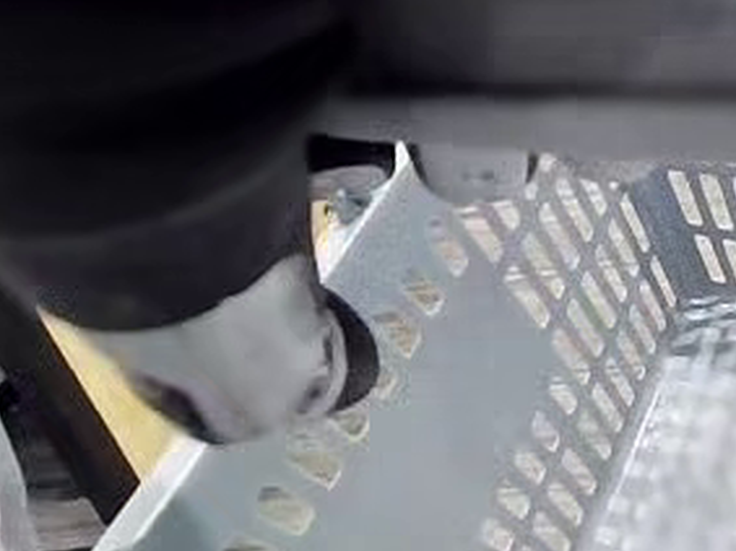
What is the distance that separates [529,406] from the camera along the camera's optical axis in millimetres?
288

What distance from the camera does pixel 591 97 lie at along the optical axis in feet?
0.222

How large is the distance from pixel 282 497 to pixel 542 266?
0.449 ft

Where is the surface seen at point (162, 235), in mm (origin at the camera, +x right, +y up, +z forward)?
(-17, 4, 72)

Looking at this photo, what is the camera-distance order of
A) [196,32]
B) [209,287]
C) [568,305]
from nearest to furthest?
1. [196,32]
2. [209,287]
3. [568,305]

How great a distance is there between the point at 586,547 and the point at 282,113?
0.298m

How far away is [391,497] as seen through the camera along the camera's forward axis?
0.233 m

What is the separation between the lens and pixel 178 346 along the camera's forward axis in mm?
86

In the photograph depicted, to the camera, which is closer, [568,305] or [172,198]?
[172,198]

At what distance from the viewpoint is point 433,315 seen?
239 millimetres

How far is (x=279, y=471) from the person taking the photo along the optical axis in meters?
0.198

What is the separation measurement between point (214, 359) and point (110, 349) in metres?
0.011

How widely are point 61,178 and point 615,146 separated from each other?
0.047 metres

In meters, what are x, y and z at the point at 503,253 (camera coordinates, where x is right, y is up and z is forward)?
(0.047, 0.008, 0.267)

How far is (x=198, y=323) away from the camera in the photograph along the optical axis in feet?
0.273

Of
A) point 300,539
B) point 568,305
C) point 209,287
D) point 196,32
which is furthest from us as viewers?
point 568,305

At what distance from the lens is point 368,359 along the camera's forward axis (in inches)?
5.06

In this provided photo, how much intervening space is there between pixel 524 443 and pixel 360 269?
0.378ft

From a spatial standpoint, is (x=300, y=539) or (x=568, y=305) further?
(x=568, y=305)

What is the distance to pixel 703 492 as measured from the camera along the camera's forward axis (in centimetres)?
31.5

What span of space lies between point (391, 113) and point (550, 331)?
0.748ft

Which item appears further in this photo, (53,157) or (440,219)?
(440,219)

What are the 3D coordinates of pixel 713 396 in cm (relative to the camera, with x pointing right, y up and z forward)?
(14.9, -5.2, 33.0)
